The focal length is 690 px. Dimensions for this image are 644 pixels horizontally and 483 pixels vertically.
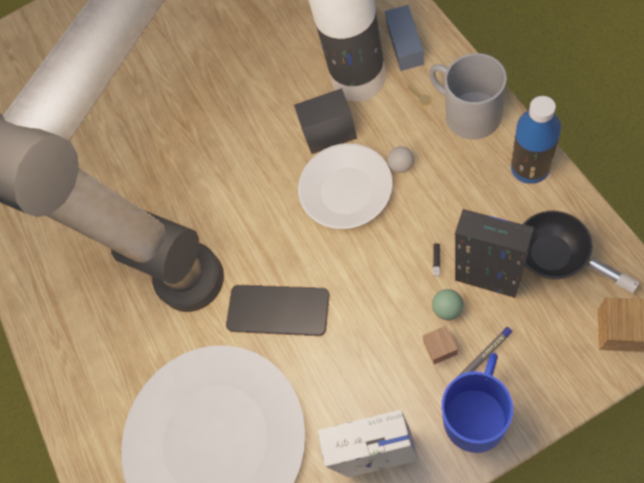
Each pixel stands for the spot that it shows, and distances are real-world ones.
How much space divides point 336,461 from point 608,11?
6.035 ft

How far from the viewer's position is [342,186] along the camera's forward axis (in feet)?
3.431

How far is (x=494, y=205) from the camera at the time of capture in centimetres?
99.5

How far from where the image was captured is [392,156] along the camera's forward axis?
3.326ft

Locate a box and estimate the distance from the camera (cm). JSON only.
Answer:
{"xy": [325, 121], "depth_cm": 101.3}

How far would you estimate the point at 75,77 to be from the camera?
2.151ft

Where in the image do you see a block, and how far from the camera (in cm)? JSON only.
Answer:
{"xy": [625, 325], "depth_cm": 84.5}

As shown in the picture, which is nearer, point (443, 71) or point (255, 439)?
point (255, 439)

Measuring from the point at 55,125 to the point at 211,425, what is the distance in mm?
476

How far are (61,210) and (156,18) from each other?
26.34 inches

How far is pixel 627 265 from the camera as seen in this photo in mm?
927

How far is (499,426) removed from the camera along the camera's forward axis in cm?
87.4

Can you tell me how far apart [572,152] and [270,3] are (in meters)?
1.070

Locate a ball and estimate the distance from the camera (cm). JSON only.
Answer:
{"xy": [447, 304], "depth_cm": 90.8}

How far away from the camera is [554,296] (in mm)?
929

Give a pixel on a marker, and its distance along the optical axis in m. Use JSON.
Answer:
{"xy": [487, 351], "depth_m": 0.906}

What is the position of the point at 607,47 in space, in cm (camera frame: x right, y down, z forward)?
(84.3, -57.1, 202.6)

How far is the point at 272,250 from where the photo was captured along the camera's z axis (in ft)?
3.380

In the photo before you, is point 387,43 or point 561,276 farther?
point 387,43

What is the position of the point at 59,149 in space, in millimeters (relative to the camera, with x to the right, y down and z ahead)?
(-236, -83, 630)
